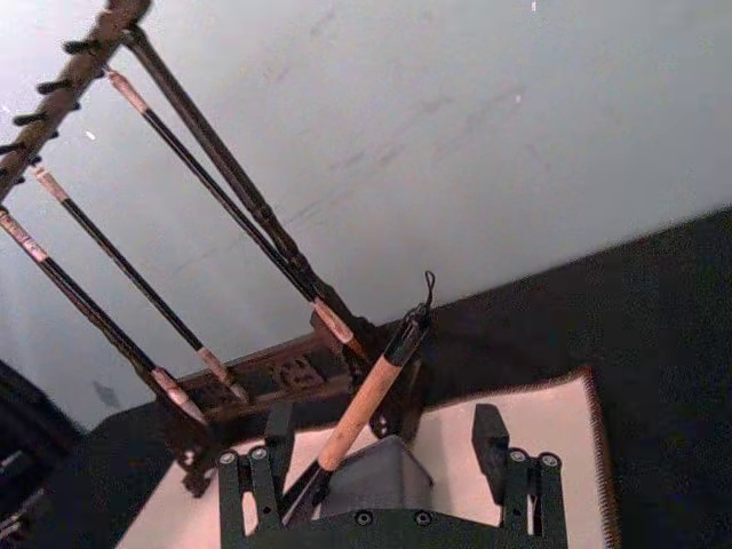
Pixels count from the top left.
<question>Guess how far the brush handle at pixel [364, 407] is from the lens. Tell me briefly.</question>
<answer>Roughly 24.7 centimetres.</answer>
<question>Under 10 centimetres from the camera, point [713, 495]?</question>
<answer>nope</answer>
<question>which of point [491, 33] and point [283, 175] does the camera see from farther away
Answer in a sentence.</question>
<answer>It's point [283, 175].</answer>
